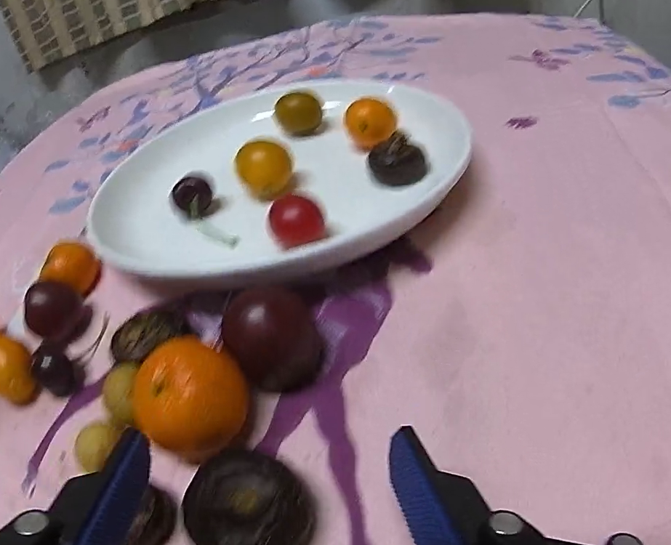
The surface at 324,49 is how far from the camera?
Approximately 54.8 cm.
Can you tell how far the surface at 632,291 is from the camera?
Approximately 17.7 cm.
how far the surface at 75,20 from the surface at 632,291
Approximately 136.4 cm.
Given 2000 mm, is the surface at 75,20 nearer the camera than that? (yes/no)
Yes.
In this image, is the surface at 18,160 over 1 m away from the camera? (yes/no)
No.
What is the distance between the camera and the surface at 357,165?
Approximately 29.9 cm.
